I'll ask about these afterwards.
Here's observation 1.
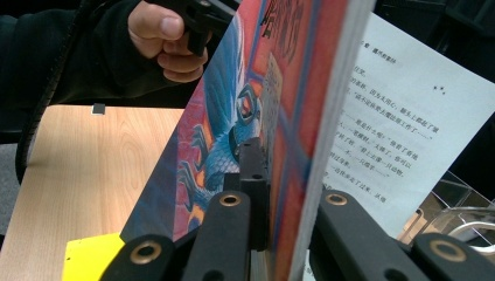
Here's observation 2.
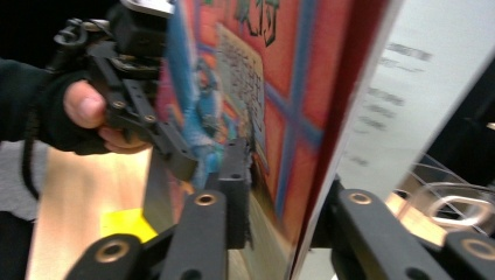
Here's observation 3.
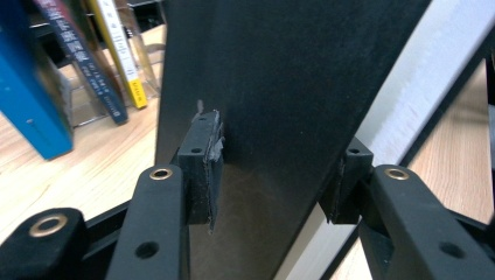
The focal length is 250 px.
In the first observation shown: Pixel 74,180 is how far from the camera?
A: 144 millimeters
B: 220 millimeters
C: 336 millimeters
C
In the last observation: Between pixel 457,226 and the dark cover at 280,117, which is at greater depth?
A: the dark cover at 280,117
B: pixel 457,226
A
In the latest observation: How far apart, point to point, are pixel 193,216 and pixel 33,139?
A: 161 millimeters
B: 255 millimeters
B
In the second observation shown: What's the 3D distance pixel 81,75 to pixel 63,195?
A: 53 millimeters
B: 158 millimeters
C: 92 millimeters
B
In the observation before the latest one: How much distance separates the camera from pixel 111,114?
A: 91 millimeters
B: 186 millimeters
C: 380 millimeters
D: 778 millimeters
B
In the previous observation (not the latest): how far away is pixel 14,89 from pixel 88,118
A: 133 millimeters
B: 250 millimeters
A
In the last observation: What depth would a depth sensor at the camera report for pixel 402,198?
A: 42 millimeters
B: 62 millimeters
B
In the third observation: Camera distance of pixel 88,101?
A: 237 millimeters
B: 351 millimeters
B
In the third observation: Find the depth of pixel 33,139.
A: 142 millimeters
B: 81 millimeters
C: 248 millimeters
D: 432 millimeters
C
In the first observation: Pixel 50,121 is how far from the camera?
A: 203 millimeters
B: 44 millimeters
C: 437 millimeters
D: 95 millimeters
C
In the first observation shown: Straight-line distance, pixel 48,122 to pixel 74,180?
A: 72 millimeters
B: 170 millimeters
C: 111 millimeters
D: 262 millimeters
B
